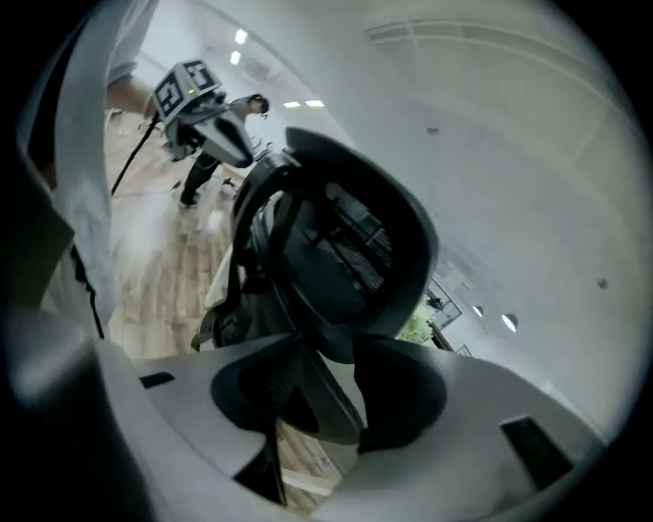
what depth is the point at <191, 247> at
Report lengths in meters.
1.151 m
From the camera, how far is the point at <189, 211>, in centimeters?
138.9 cm
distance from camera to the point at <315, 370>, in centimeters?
13.3 cm
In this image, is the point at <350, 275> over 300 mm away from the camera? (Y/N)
N
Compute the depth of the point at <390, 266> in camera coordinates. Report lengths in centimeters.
12.8 cm
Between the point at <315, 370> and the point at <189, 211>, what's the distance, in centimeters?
213.1 cm
